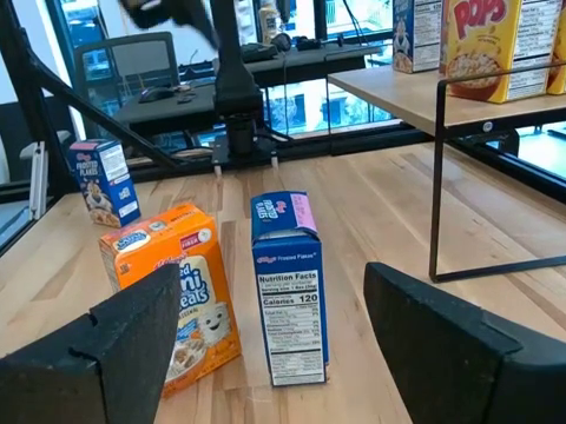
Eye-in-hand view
Which side of the photo is the orange box near <171, 239> on, right or left?
Answer: left
If the image were mirrored left to right before planning, on which side, right or left, would the orange box near <171, 239> appear?
Answer: right
